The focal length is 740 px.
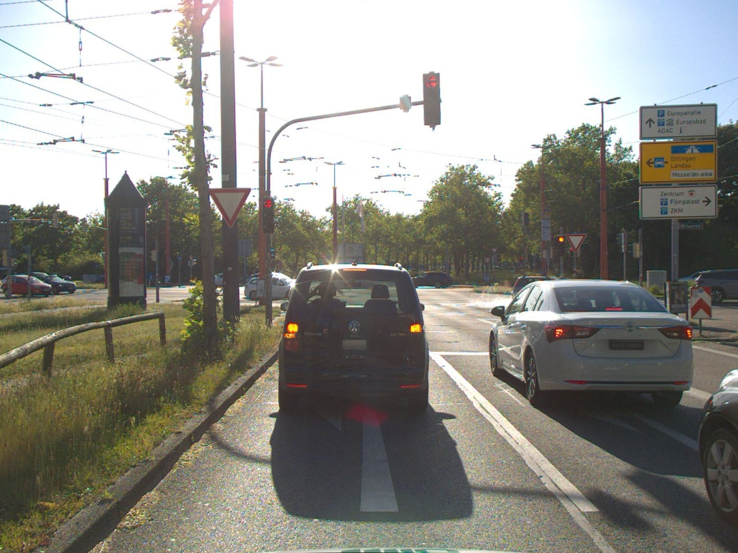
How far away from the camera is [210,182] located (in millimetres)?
12483

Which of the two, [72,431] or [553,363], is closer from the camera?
[72,431]

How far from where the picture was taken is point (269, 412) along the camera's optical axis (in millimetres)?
8308

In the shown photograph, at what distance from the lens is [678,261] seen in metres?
70.5

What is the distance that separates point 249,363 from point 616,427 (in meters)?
5.63

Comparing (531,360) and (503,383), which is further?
(503,383)

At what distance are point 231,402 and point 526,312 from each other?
13.1 ft

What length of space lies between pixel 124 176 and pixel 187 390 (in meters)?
23.7

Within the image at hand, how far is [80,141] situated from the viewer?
21.6m

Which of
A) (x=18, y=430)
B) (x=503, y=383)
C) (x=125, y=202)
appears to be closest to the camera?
(x=18, y=430)

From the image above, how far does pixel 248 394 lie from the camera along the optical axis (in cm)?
955

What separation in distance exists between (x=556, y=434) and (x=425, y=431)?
129 centimetres

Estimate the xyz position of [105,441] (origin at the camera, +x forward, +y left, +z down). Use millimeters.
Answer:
(5984, 2122, 1268)

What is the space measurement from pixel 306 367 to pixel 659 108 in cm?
1817

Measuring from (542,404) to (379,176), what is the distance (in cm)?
2222

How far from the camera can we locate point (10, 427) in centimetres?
516

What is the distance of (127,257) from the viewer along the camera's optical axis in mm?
29653

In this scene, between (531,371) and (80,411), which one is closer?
(80,411)

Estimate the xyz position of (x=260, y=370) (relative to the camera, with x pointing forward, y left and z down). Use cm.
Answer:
(1094, 160, 132)

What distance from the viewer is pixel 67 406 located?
6.87 meters

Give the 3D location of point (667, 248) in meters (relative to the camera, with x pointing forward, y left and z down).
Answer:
(74.95, -29.88, -2.67)

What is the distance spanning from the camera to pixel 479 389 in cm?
1017

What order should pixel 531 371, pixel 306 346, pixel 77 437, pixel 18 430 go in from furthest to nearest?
pixel 531 371 → pixel 306 346 → pixel 77 437 → pixel 18 430
